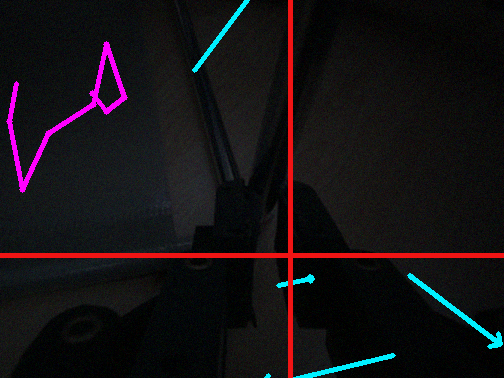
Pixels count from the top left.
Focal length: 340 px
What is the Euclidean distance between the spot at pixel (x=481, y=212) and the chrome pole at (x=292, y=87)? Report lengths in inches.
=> 5.3 in
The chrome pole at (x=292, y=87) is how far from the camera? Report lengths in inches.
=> 2.8 in
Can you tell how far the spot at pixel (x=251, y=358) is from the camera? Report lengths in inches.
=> 4.3 in
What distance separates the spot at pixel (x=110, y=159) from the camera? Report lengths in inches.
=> 5.8 in
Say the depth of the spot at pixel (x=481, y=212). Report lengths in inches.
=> 6.4 in
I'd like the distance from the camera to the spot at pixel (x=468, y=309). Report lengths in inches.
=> 5.1 in
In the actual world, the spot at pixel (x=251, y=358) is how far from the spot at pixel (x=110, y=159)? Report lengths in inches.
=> 3.9 in
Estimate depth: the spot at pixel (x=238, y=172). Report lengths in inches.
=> 5.9 in
